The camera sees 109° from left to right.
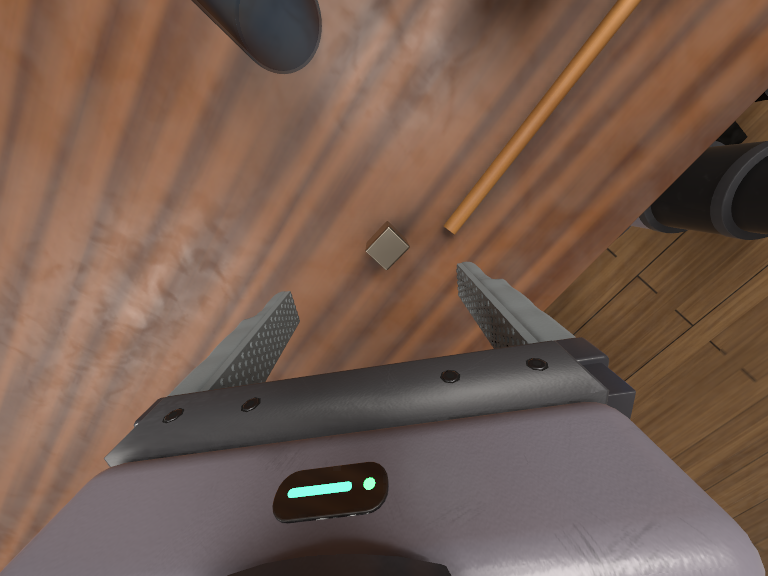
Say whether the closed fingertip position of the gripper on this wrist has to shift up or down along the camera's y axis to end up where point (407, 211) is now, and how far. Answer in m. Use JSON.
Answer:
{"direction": "up", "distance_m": 0.085}

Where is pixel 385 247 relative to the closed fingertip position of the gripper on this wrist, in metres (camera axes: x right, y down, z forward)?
(0.007, -0.043, 0.079)

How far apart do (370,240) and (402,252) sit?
0.131 ft

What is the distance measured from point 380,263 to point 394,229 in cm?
3.7

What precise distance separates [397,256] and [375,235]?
3.5 cm

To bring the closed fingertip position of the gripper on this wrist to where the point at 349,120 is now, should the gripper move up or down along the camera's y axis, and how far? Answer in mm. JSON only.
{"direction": "up", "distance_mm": 163}

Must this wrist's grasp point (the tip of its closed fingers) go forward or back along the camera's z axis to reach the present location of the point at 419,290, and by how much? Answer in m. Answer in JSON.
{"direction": "forward", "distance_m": 0.139}

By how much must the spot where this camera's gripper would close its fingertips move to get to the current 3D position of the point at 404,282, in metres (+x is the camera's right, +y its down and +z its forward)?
(0.030, -0.010, 0.135)

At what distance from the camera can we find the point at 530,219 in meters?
0.298

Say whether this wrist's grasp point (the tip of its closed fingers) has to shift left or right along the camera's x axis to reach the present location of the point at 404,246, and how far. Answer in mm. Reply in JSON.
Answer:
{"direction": "right", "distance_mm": 26}

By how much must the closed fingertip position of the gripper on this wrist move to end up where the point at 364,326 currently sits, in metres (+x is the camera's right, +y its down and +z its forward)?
(-0.018, 0.044, 0.155)

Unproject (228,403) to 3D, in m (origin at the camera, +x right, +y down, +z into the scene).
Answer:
(-0.040, 0.030, 0.071)

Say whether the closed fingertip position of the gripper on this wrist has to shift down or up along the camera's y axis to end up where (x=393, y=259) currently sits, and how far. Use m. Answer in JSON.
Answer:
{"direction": "up", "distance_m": 0.032}

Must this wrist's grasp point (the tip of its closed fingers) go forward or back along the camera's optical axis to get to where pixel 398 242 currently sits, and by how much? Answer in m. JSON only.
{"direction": "forward", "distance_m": 0.077}

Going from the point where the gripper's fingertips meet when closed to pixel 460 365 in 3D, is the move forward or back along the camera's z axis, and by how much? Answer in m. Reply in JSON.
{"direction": "back", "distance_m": 0.116}

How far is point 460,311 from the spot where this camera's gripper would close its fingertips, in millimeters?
183

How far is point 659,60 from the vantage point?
9.80 inches

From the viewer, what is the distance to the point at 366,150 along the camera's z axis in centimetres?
26.9

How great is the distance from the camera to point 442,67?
247 millimetres

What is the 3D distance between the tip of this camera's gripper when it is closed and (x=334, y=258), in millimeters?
137
